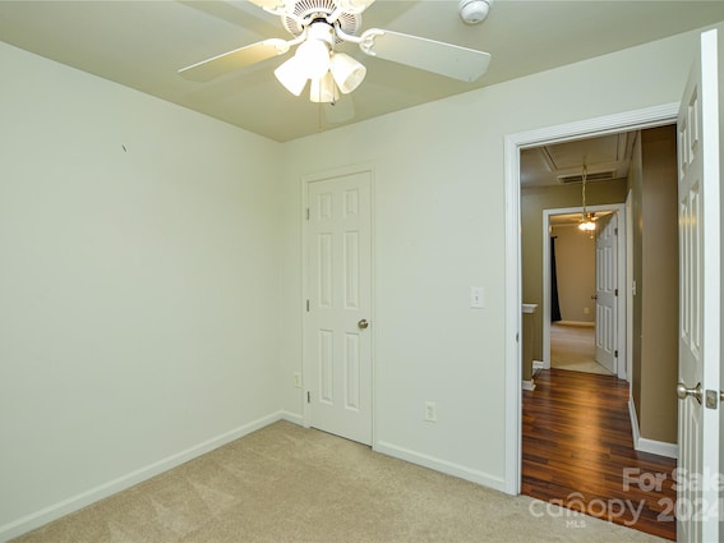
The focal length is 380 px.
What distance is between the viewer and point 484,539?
1877 mm

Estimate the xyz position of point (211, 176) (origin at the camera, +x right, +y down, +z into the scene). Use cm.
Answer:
(-113, -71, 278)

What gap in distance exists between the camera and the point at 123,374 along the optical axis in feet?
7.40

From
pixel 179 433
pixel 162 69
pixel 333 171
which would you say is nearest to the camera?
pixel 162 69

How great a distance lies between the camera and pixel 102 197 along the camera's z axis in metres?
2.16

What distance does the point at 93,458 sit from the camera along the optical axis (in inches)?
83.1

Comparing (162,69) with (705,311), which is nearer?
(705,311)

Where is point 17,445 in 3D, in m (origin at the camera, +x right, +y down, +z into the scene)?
(-1.74, 0.87, 1.83)

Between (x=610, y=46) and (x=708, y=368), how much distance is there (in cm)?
163

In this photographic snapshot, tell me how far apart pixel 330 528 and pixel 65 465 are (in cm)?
148

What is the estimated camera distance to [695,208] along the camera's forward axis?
1.38 m

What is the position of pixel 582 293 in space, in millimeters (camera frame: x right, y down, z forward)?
(5492, 541, 9680)

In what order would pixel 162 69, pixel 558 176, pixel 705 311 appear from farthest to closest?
pixel 558 176 > pixel 162 69 > pixel 705 311

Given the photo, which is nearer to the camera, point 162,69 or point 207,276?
point 162,69

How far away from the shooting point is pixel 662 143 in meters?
2.86

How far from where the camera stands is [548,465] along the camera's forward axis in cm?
264

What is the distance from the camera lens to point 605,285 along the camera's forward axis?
5.45 m

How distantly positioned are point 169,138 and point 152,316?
1.20 meters

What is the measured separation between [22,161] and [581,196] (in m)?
5.66

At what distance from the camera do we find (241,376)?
3.01 metres

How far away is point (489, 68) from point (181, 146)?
6.66 feet

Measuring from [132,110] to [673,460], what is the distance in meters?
4.34

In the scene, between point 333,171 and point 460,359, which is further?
point 333,171
